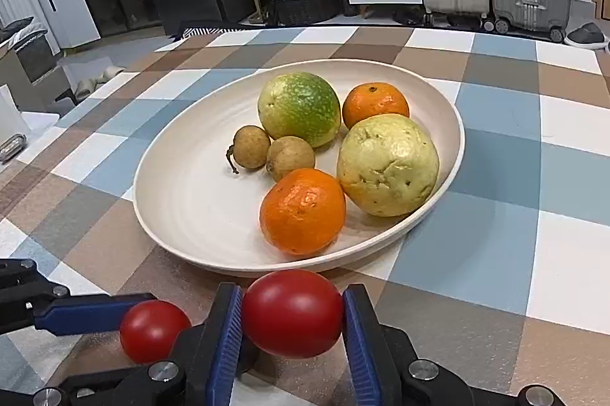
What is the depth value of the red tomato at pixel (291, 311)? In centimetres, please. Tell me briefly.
Approximately 11.1 cm.
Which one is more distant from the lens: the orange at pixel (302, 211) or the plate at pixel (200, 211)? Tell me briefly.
The plate is the farther one.
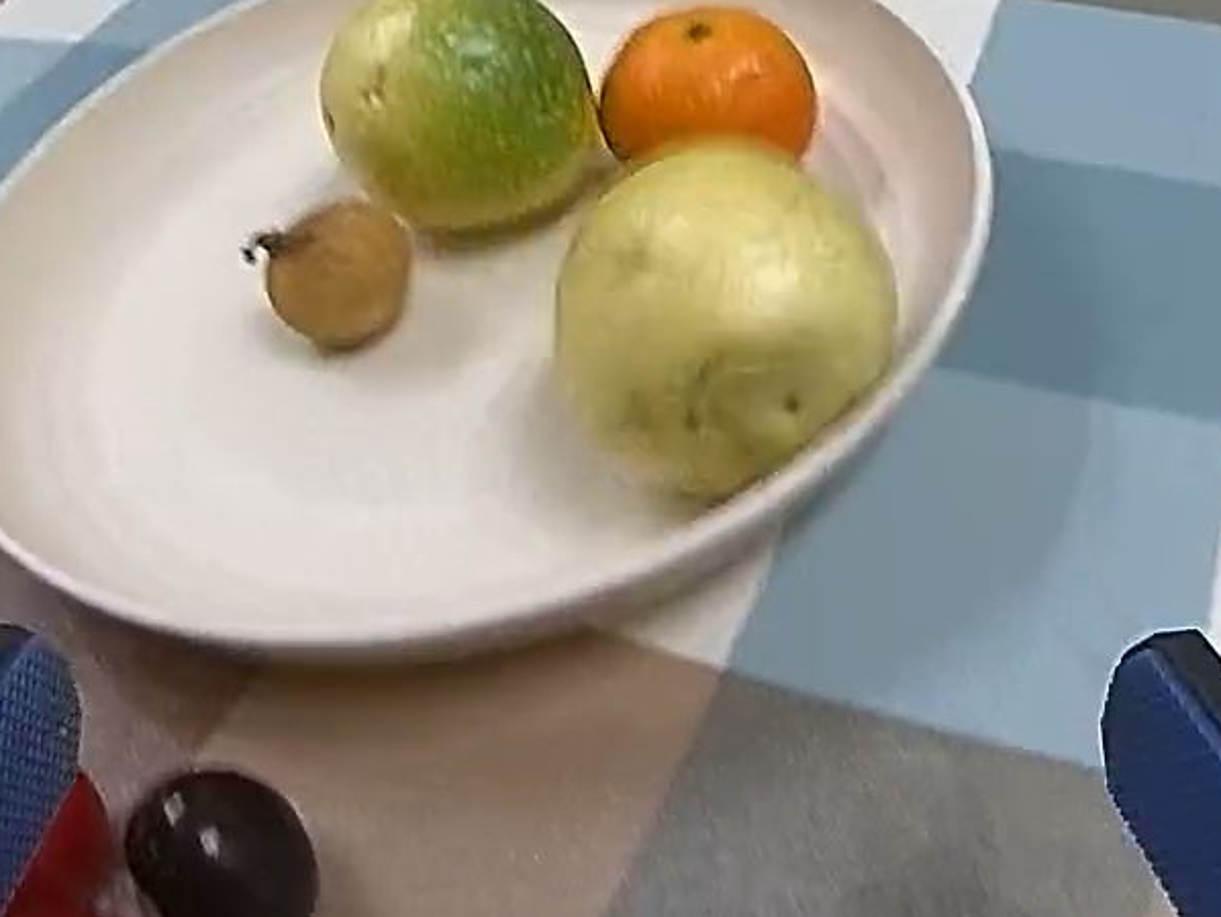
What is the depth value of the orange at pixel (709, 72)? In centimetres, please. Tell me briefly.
Approximately 22.1 cm.
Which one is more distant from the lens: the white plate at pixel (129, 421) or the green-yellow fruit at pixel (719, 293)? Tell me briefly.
The white plate is the farther one.
